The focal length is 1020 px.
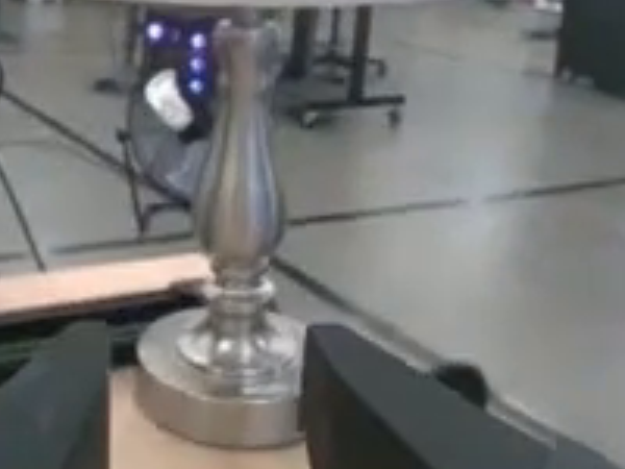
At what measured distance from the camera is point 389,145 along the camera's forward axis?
455.4 cm

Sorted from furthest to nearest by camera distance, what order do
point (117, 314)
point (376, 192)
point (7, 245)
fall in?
point (376, 192), point (7, 245), point (117, 314)

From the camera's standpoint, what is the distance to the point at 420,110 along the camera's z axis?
516.5 cm

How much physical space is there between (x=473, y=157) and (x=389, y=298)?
5.079 feet

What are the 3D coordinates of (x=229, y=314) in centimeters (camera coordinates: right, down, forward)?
(-5.3, 4.9, 63.1)

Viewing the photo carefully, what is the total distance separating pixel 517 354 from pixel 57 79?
9.758ft

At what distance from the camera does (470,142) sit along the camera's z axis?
15.500ft

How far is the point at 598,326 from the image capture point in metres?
3.05

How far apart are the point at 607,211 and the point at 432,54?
245.8 cm

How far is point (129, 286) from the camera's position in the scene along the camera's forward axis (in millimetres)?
784

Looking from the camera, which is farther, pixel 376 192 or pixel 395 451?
pixel 376 192

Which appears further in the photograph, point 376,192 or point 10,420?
point 376,192

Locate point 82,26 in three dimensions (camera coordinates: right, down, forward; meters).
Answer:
(-1.314, -1.191, 5.645)

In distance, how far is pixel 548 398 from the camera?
102.89 inches

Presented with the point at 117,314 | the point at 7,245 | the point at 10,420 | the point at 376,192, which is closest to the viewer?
the point at 10,420

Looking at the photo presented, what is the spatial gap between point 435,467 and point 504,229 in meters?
3.71

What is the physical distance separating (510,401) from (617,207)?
1.73 meters

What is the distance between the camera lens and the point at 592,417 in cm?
256.0

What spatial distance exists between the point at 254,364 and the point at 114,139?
365.6 cm

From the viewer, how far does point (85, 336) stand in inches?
3.86

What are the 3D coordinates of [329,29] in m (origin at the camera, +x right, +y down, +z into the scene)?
(0.073, -1.077, 5.402)

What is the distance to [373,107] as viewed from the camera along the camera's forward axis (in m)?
5.15
